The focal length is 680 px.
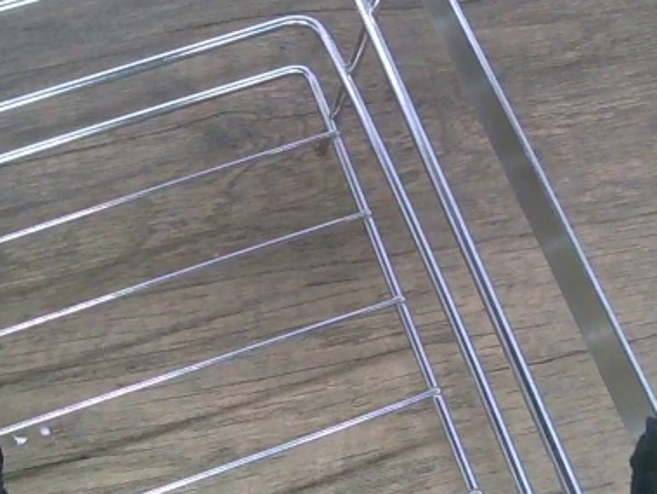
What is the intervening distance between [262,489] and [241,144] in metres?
0.12

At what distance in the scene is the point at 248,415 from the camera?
226 mm

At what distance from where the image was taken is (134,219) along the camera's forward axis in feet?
0.80

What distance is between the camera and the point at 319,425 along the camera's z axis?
225 millimetres

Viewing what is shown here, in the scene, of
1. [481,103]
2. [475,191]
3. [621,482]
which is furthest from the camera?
[475,191]

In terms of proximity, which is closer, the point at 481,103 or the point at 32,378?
the point at 481,103

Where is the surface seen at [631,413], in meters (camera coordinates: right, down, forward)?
(0.055, 0.030, 0.126)

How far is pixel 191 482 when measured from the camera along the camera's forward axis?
218 millimetres

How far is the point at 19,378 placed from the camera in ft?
0.75

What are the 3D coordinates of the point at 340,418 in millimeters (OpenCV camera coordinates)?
(4, 56, 226)

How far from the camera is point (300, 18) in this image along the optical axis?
8.24 inches

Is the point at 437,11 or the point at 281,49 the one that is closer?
the point at 437,11

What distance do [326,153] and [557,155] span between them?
0.09m

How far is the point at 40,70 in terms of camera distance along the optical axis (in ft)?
0.86

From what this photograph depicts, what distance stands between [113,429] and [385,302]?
3.92 inches

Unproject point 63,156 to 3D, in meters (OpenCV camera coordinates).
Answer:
(-0.101, -0.034, 0.251)

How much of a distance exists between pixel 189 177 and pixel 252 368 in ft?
0.24

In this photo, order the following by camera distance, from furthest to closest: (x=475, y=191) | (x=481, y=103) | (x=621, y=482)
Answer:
(x=475, y=191), (x=621, y=482), (x=481, y=103)

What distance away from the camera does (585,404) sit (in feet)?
0.75

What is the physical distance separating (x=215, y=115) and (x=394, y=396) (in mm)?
123

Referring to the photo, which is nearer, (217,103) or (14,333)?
(14,333)

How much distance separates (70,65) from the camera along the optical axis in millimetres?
263

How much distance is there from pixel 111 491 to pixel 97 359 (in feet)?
0.14
